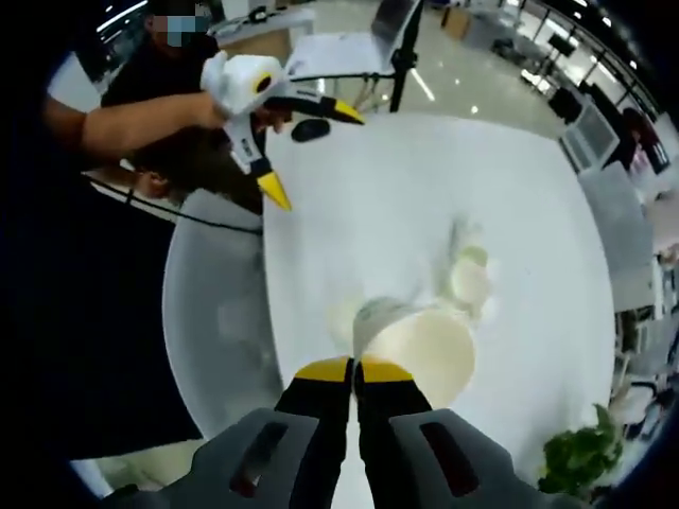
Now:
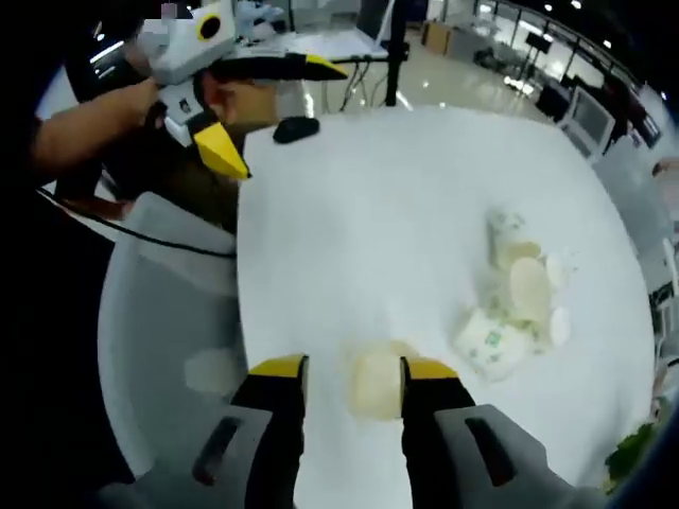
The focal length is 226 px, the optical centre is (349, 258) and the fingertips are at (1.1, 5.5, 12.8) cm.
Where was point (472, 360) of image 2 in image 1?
[421, 324]
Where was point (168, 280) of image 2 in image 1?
[213, 250]
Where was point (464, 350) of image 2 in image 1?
[415, 316]
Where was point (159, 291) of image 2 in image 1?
[206, 258]
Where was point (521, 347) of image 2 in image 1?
[460, 322]
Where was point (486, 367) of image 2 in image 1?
[429, 333]
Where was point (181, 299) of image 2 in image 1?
[221, 263]
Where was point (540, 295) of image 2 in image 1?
[476, 287]
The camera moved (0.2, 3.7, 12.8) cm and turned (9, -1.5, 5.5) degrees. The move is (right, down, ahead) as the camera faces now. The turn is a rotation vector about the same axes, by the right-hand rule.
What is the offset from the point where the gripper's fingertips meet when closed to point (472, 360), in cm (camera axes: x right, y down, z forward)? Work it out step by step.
Match in image 1: (421, 324)
Lens distortion: too large to triangulate
Depth ~ 21.1 cm
Right of the camera ~ 14.0 cm
Down from the camera ~ 11.6 cm
From the fingertips = (right, down, depth) - fingertips = (14.0, 11.6, 21.1) - (1.1, 5.5, 12.8) = (12.9, 6.1, 8.3) cm
Between the fingers? no
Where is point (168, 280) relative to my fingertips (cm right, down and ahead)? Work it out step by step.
Match in image 1: (213, 250)
Lens distortion: too large to triangulate
Depth ~ 20.7 cm
Right of the camera ~ -22.1 cm
Down from the camera ~ 2.7 cm
From the fingertips = (right, down, depth) - fingertips = (-22.1, 2.7, 20.7) - (1.1, 5.5, 12.8) = (-23.2, -2.8, 7.9) cm
Between the fingers? no
